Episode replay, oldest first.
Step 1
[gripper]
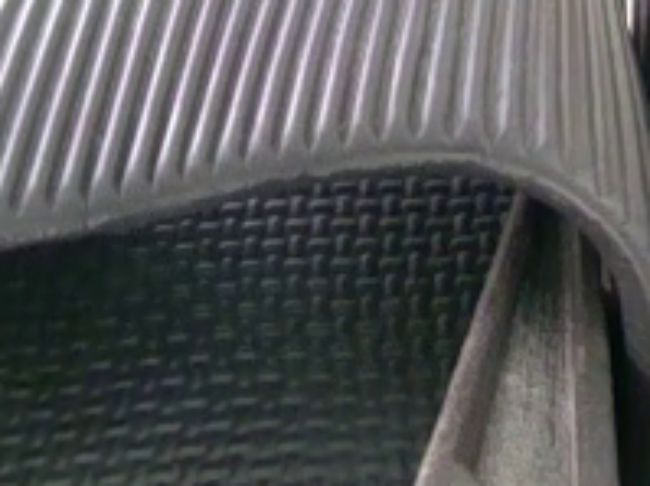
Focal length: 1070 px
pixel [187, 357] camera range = 12 centimeters
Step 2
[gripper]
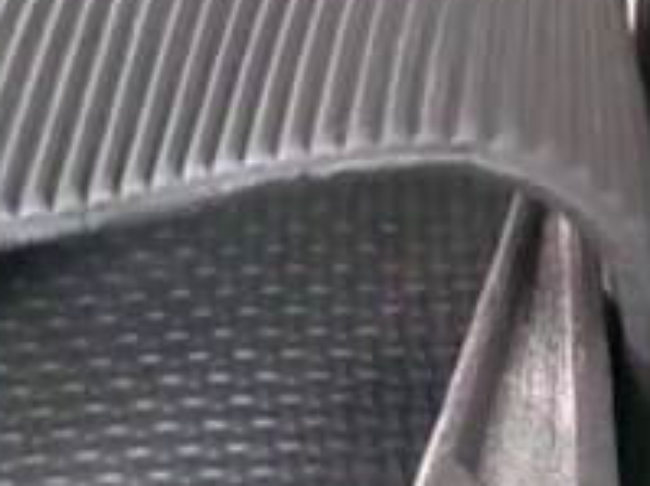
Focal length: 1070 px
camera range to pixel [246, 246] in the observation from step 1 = 13 centimeters
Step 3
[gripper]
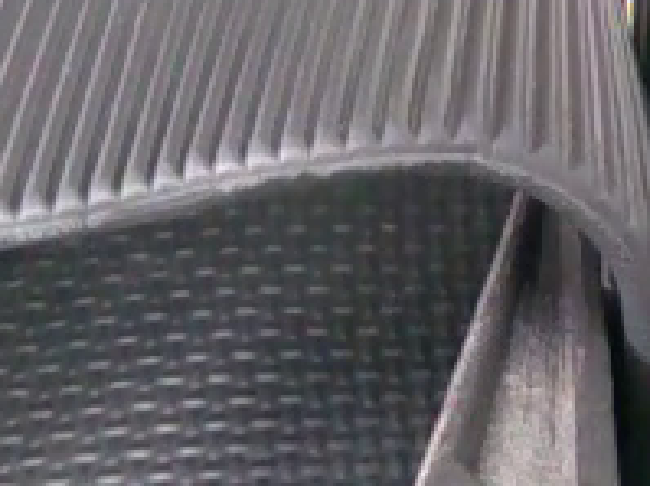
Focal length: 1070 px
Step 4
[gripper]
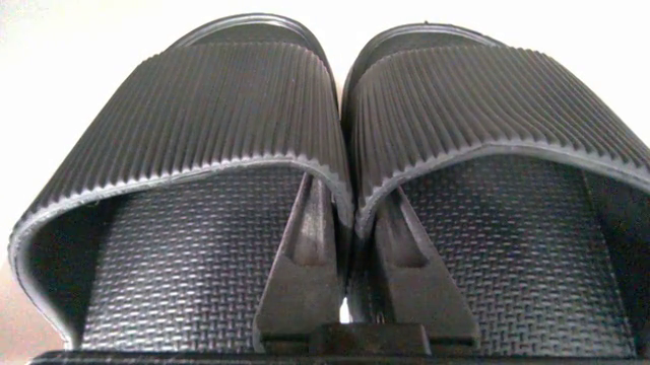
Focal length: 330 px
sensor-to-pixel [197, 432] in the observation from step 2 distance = 15 centimeters
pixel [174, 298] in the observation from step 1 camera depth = 13 centimeters
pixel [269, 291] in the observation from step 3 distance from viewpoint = 16 centimeters
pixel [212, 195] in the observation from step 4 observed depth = 15 centimeters
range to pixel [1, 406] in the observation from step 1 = 12 centimeters
